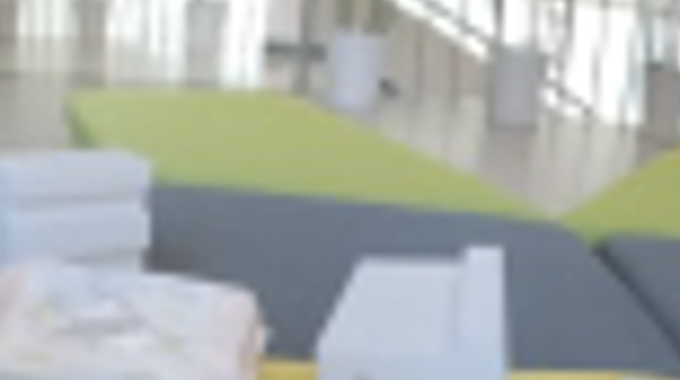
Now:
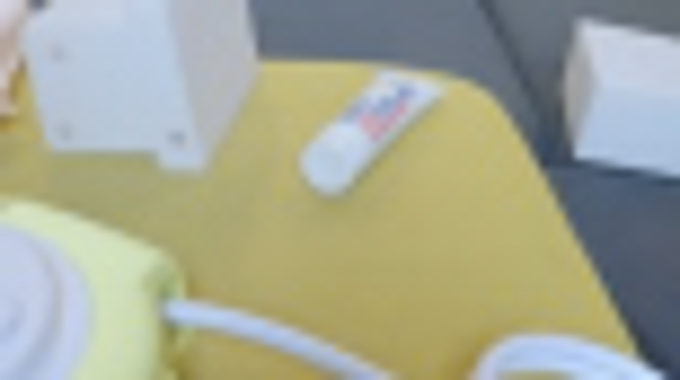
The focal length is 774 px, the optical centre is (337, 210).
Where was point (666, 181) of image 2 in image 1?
out of view
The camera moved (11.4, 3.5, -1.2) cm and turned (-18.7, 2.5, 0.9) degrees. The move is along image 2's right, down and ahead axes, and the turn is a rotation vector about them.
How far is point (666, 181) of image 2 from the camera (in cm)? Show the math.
Match in image 1: out of view, so can't triangulate
Depth by eye ≈ 46.8 cm
